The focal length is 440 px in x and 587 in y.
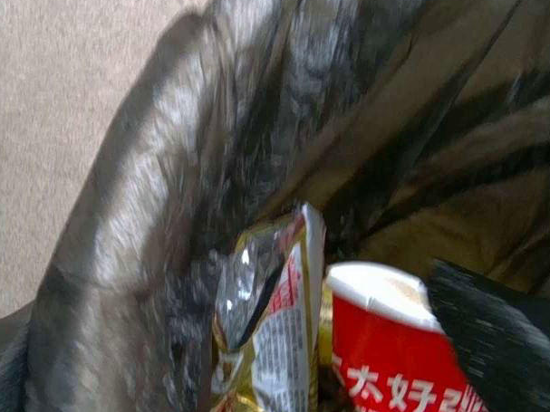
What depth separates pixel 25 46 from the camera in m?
0.40

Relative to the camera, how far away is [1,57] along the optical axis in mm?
393

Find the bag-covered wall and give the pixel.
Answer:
(150, 276)

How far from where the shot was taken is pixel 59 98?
399 mm

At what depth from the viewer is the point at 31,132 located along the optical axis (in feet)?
1.26

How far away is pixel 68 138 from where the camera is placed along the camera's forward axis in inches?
15.53

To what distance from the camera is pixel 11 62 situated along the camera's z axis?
0.39 metres

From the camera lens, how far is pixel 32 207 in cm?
36.9
